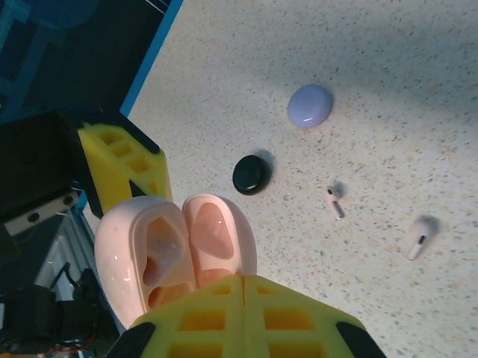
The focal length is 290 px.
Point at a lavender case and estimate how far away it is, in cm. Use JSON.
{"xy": [310, 105], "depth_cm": 31.1}
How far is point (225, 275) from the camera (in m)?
0.09
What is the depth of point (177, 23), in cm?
59.4
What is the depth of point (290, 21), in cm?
38.9
